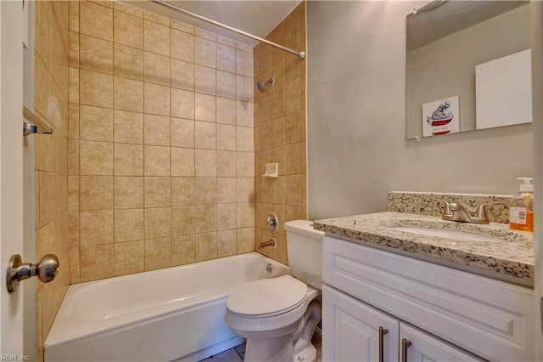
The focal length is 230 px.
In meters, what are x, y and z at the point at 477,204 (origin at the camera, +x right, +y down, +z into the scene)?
(0.82, 0.09, 0.93)

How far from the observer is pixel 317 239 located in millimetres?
1318

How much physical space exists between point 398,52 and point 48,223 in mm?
1899

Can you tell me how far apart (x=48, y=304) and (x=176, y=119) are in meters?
1.40

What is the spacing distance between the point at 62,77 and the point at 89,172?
0.60 metres

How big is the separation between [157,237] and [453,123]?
203 centimetres

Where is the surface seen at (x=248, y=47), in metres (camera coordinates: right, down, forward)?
(-0.23, -1.29, 2.27)

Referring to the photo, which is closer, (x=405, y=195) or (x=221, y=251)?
(x=405, y=195)

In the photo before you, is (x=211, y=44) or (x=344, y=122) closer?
(x=344, y=122)

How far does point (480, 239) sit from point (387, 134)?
652 millimetres

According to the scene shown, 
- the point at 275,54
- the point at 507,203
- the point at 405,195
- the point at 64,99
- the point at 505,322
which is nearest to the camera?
the point at 505,322

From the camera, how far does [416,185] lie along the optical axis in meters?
1.15

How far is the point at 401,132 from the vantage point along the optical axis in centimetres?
121

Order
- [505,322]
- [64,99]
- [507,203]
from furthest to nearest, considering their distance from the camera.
[64,99] → [507,203] → [505,322]

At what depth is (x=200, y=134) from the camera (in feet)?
6.69

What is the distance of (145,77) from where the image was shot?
1.82 meters

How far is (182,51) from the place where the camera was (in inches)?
77.5

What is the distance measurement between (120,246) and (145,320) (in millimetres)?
721

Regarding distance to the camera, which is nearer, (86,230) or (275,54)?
(86,230)

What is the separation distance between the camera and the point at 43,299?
3.43 ft

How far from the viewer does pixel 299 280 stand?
4.88ft

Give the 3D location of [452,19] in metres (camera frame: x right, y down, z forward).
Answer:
(0.80, -0.72, 1.04)

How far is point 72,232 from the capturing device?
5.20 ft
